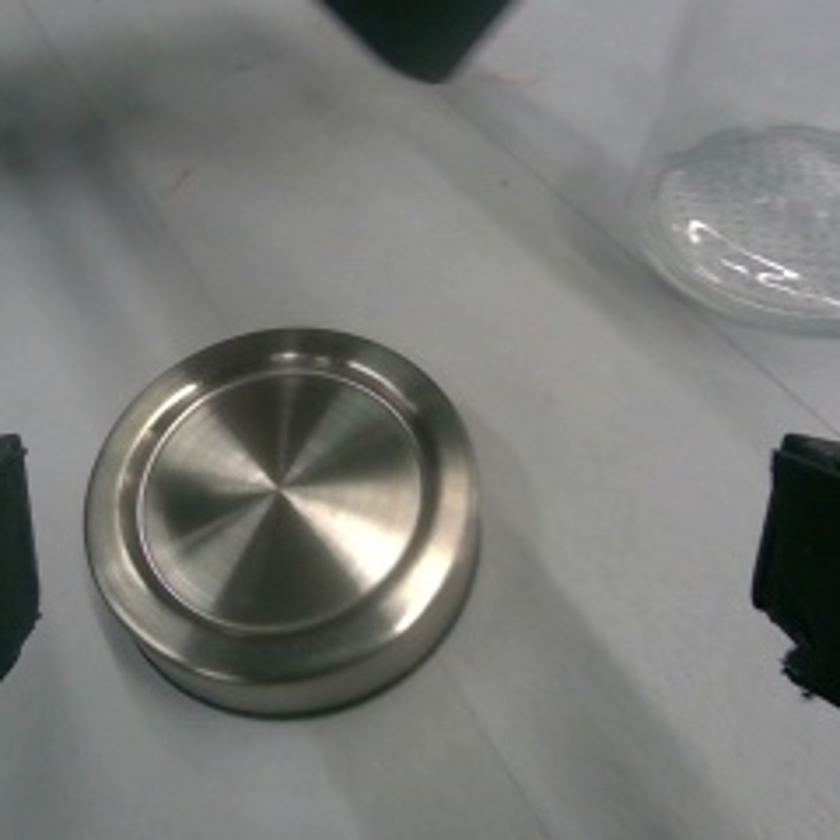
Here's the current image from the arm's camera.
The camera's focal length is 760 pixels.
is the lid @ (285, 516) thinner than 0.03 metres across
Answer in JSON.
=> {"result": false}
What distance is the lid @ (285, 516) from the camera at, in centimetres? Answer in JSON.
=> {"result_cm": 13.4}
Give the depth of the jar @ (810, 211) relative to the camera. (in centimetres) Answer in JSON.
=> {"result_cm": 18.3}
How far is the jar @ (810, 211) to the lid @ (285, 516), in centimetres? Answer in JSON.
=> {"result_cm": 14.9}
